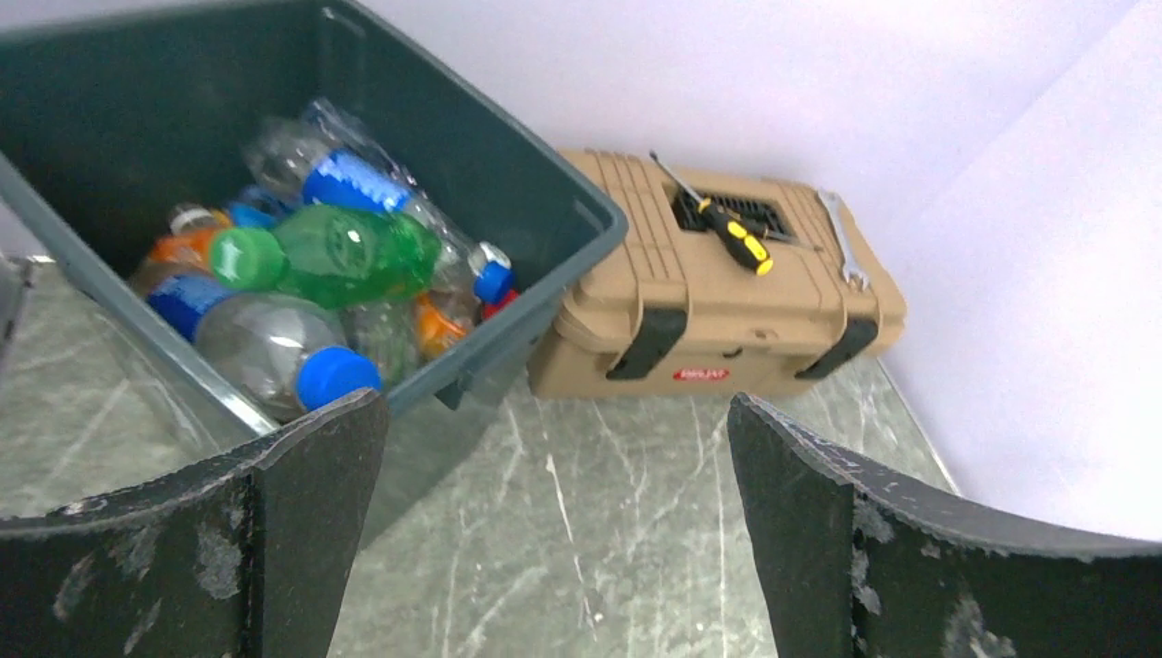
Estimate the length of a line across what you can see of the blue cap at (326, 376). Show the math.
Physical size: about 3.2 cm
Endpoints: (296, 386), (372, 363)
Size in pixels = sqrt((372 - 296)^2 + (386 - 363)^2) = 79 px
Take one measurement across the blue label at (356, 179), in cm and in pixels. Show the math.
Physical size: about 6.9 cm
Endpoints: (310, 174), (401, 185)
Size in pixels = sqrt((401 - 310)^2 + (185 - 174)^2) = 92 px
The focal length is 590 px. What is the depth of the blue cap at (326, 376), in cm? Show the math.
Distance from the camera = focal length * physical size / size in pixels = 590 * 3.2 / 79 = 23.9 cm
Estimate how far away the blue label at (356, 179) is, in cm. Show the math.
Distance from the camera = focal length * physical size / size in pixels = 590 * 6.9 / 92 = 44.2 cm
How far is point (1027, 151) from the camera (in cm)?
80.5
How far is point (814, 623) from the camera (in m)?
0.10
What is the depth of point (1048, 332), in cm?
78.5
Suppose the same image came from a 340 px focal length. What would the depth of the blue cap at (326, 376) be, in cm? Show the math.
Distance from the camera = focal length * physical size / size in pixels = 340 * 3.2 / 79 = 13.8 cm
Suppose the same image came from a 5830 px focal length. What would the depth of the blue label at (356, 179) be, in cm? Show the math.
Distance from the camera = focal length * physical size / size in pixels = 5830 * 6.9 / 92 = 437.2 cm
